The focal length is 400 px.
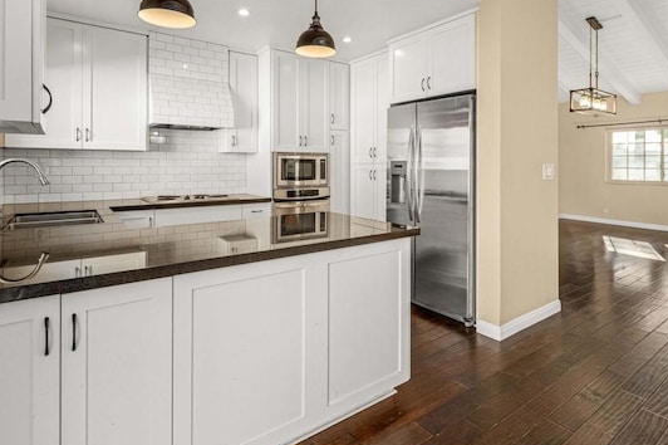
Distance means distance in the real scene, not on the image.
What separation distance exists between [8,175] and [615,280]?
611 cm

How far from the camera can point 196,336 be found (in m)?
1.51

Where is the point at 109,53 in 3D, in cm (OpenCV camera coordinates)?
(-199, -150, 357)

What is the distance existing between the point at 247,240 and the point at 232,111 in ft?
9.06

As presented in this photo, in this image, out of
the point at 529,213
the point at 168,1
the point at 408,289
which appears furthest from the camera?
the point at 529,213

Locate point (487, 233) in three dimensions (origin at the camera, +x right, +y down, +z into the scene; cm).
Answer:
(119, 8, 311)

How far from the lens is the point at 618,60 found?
690 cm

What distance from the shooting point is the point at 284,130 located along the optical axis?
14.2 feet

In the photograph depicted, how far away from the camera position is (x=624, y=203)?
8.43 m

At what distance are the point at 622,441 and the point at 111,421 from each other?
2157 mm

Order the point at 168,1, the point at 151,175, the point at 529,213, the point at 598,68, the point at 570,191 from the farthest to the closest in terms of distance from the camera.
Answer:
the point at 570,191, the point at 598,68, the point at 151,175, the point at 529,213, the point at 168,1

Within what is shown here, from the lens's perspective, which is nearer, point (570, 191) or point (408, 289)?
point (408, 289)

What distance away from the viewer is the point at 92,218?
310 centimetres

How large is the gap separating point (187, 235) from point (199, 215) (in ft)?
6.40

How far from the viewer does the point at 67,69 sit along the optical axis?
11.2 feet

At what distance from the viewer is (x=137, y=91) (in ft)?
12.2

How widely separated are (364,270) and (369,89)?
3.11 metres

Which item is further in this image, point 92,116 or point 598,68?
point 598,68

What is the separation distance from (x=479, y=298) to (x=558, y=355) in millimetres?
661

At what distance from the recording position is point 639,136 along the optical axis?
8.15 m

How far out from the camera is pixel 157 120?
3755 mm

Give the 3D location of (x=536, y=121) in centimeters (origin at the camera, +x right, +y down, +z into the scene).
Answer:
(167, -83, 327)

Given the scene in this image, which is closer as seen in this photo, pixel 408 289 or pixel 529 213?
pixel 408 289
